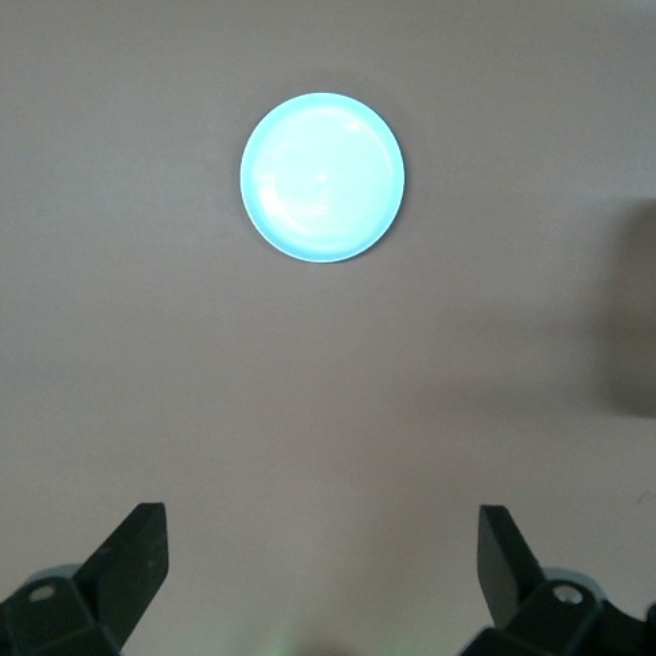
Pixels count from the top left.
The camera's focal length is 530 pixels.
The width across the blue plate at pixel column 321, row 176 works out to 18.4 cm.
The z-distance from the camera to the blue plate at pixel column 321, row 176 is 60.5 cm.
